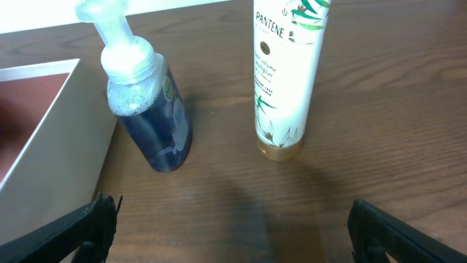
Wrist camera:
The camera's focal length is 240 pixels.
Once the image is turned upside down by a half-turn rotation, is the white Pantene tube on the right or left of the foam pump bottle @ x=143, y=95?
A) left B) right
A) left
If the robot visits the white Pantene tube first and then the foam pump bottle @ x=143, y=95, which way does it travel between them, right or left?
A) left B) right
A) left
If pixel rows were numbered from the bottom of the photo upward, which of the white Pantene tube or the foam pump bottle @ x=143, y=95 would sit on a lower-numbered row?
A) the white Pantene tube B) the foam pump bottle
B) the foam pump bottle
